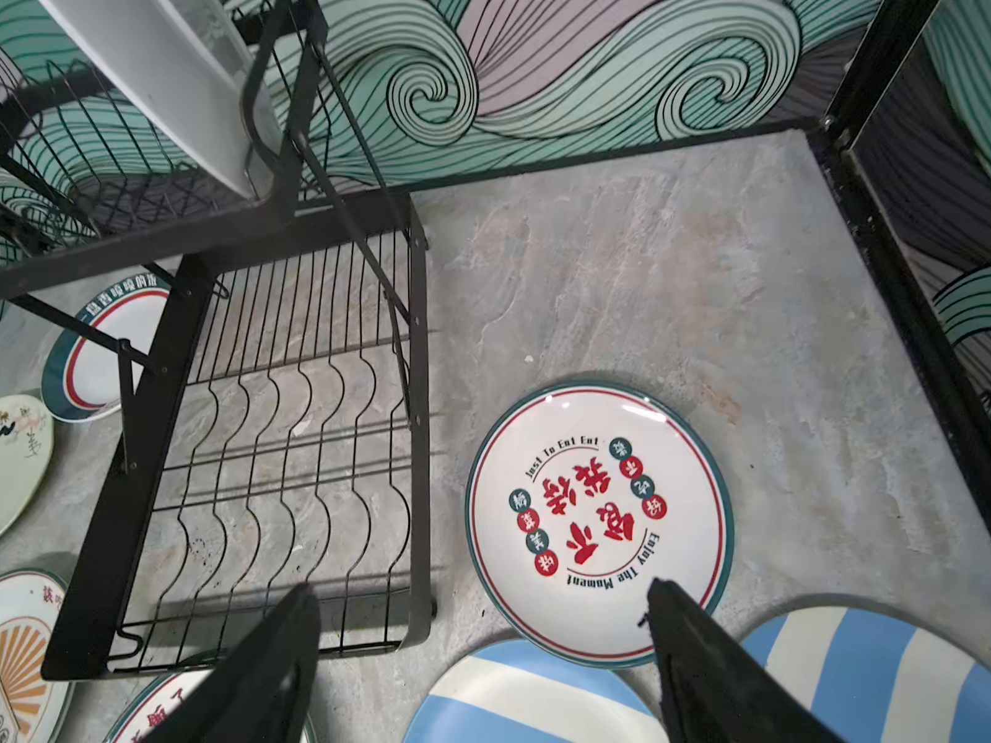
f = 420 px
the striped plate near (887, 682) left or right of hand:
Right
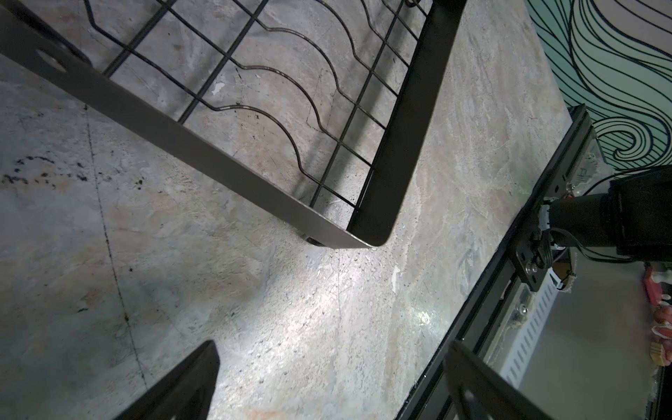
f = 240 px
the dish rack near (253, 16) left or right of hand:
Left
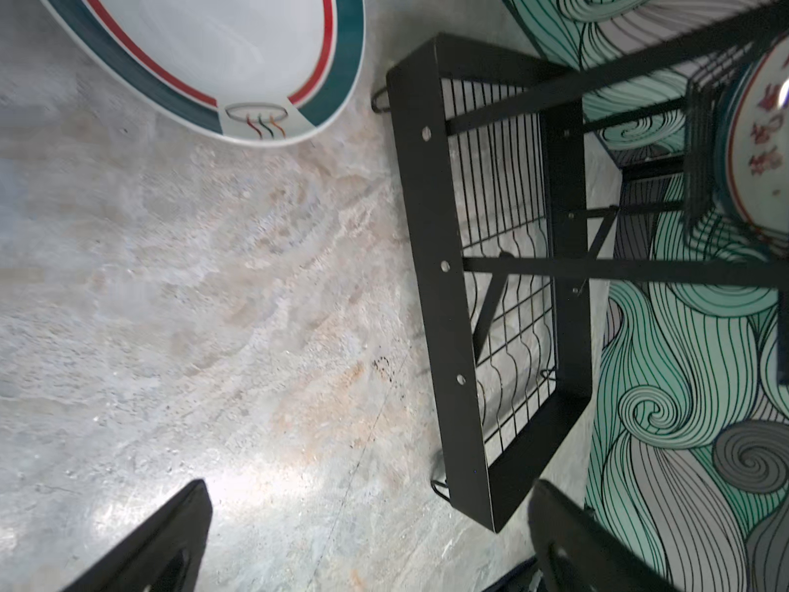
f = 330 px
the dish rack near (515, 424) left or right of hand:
Right
